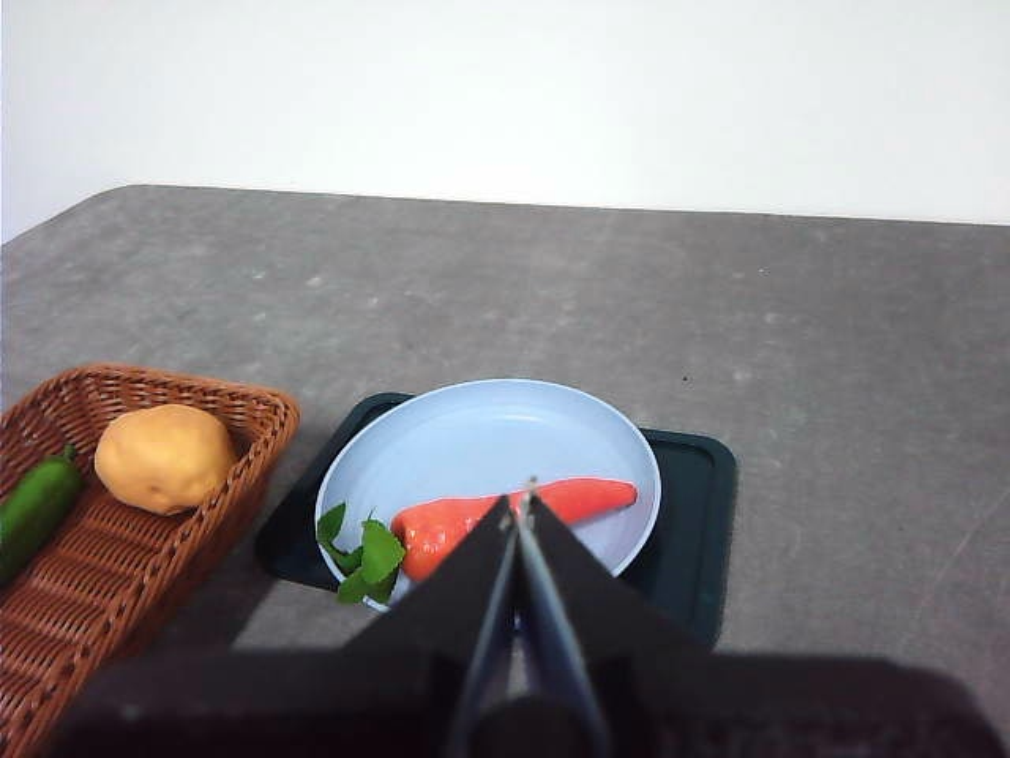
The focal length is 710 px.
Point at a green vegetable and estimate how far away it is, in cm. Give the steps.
Location: (32, 506)
Edge pixels: (9, 494), (54, 532)
Size in pixels = sqrt((54 - 9)^2 + (532 - 494)^2) = 59 px
Physical size: about 3.3 cm
Depth = focal length * physical size / size in pixels = 710 * 3.3 / 59 = 39.7 cm
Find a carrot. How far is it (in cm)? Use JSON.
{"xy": [448, 521], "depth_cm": 37.4}
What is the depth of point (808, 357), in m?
0.530
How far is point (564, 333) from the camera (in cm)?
58.6
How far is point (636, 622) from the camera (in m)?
0.085
